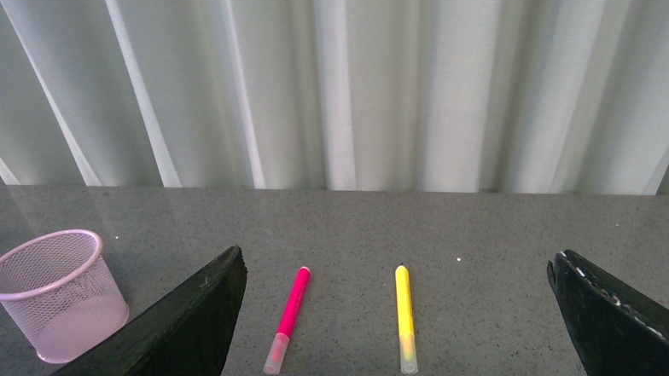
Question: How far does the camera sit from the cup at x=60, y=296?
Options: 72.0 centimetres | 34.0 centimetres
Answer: 34.0 centimetres

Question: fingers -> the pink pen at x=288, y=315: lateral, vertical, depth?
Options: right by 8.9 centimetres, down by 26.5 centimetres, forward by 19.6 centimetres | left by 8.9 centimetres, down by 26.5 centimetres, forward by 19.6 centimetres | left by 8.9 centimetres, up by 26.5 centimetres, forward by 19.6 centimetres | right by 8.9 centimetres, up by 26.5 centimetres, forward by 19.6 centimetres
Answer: left by 8.9 centimetres, down by 26.5 centimetres, forward by 19.6 centimetres

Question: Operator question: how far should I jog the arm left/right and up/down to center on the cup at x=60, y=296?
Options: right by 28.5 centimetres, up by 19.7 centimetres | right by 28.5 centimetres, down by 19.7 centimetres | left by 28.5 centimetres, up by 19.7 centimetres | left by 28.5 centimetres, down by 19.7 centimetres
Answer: left by 28.5 centimetres, down by 19.7 centimetres

